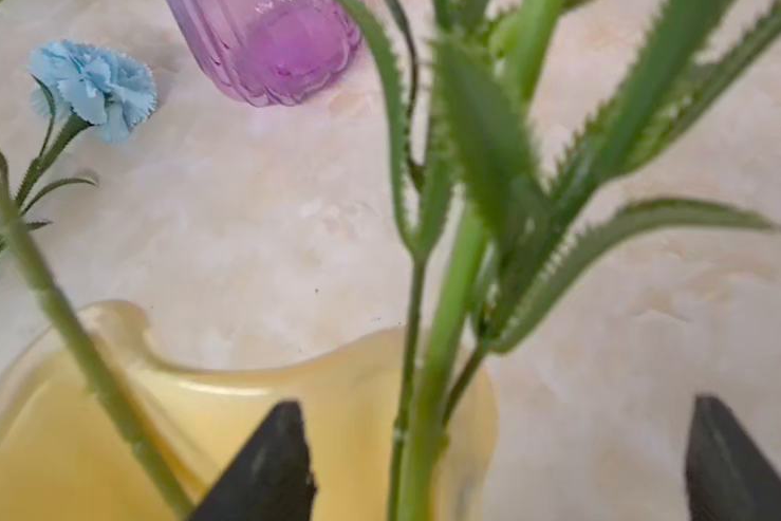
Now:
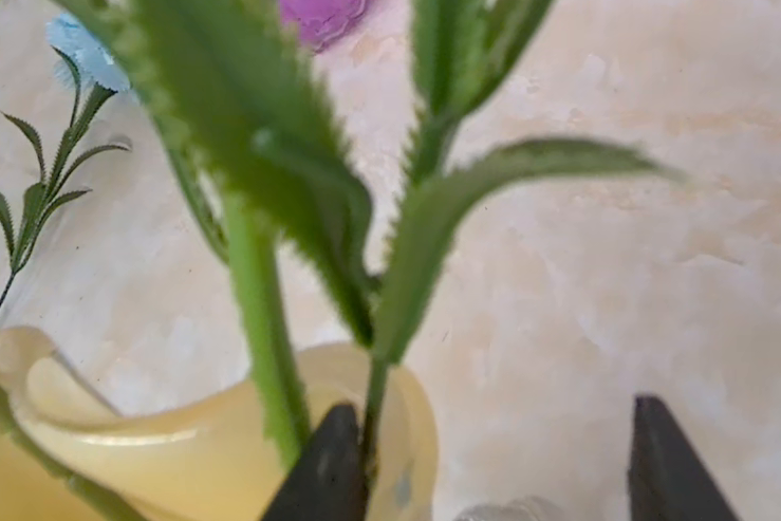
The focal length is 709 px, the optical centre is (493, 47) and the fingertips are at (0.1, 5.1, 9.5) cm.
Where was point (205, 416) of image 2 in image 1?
[299, 377]
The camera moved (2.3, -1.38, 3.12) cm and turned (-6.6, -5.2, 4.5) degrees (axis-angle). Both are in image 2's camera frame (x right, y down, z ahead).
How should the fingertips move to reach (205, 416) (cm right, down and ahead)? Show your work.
Match in image 1: (299, 377)
Lens distortion: small
Corrected for the turn = (299, 377) rotated by (6.6, 5.2, -4.5) degrees = (395, 288)
Shift in x = 395 - 205 = 190 px
Pixels from centre = 395 - 493 = -98 px
Depth = (focal length · move right - pixels from centre · move ahead) / shift = (709 · 2.3 - (-98) · 3.12) / 190 = (1630.7 - (-305.76)) / 190 = 1936.46 / 190 = 10.2 cm
Right of the camera ≈ -4.1 cm
Down from the camera ≈ 5.0 cm
From the fingertips = (right, down, depth) - fingertips = (-4.1, 5.0, 10.2) - (0.1, 5.1, 9.5) = (-4.2, -0.1, 0.7) cm
Would closing now pinch that exact spot? maybe
